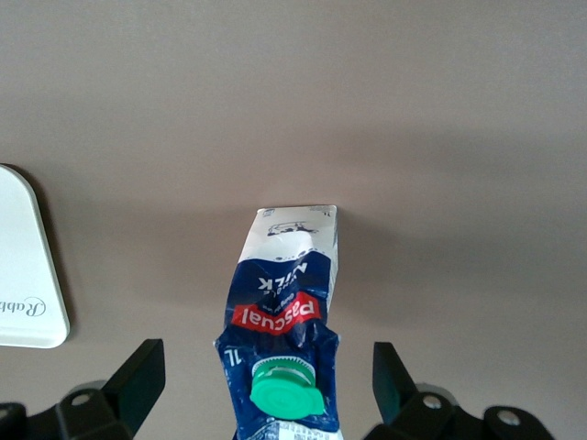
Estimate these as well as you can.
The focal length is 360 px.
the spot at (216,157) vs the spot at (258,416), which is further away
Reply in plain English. The spot at (216,157).
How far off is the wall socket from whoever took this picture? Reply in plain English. This image doesn't seem to have a wall socket in it.
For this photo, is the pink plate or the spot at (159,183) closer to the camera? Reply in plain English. I don't see any pink plate in this image.
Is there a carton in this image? yes
